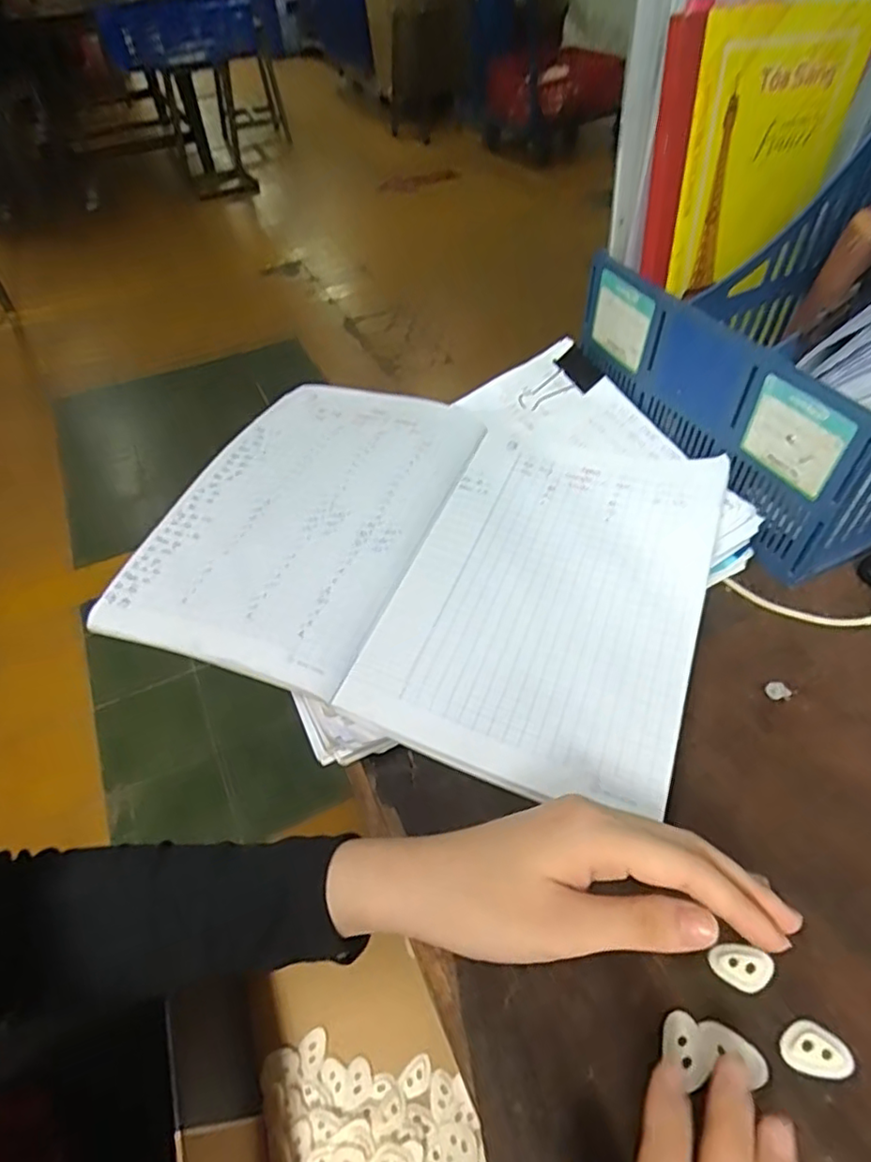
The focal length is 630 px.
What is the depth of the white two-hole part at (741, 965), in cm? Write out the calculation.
Endpoints: (708, 965), (775, 965)
Actual size ≈ 2.9 cm
Apparent size = 775 - 708 = 67 px
Distance = focal length × actual size / apparent size = 630 × 2.9 / 67 = 27.3 cm
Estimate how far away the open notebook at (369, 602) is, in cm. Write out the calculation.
Endpoints: (95, 602), (684, 715)
Actual size ≈ 37.7 cm
Apparent size = √((684 - 95)² + (715 - 602)²) = 600 px
Distance = focal length × actual size / apparent size = 630 × 37.7 / 600 = 39.6 cm
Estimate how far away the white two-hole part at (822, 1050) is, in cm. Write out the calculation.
Endpoints: (783, 1032), (853, 1075)
Actual size ≈ 3.3 cm
Apparent size = √((853 - 783)² + (1075 - 1032)²) = 82 px
Distance = focal length × actual size / apparent size = 630 × 3.3 / 82 = 25.4 cm
